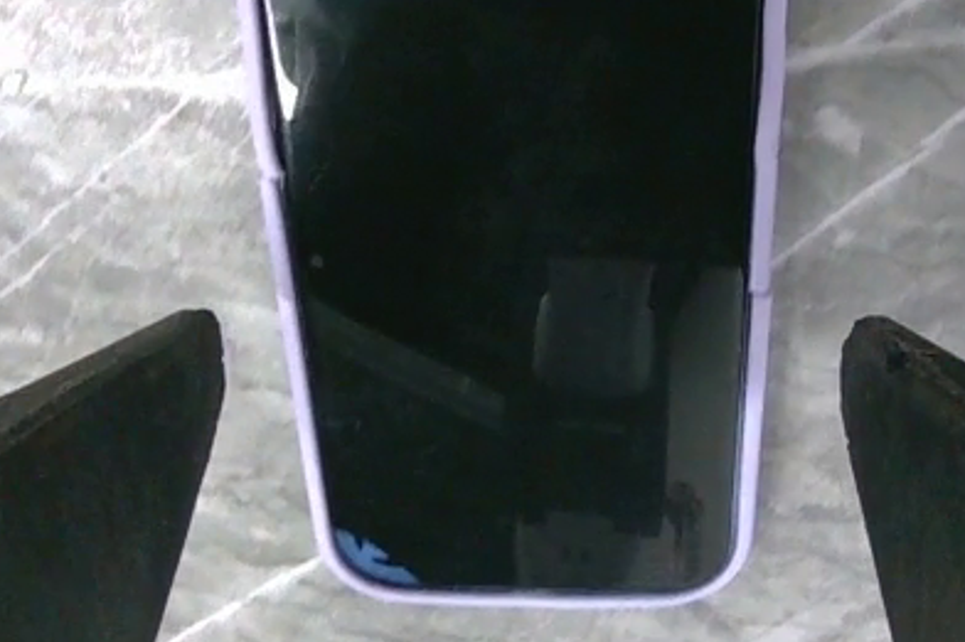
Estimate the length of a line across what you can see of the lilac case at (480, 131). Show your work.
Real size ≈ 7.8 cm
Opposite edges: (251, 135), (780, 126)
Size in pixels = √((780 - 251)² + (135 - 126)²) = 529 px
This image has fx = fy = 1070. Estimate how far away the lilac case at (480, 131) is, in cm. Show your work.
Distance = focal length × real size / size in pixels = 1070 × 7.8 / 529 = 15.8 cm
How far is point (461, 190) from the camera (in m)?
0.160
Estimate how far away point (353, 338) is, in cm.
17.1
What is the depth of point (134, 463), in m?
0.120
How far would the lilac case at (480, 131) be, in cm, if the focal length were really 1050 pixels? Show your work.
Distance = focal length × real size / size in pixels = 1050 × 7.8 / 529 = 15.5 cm
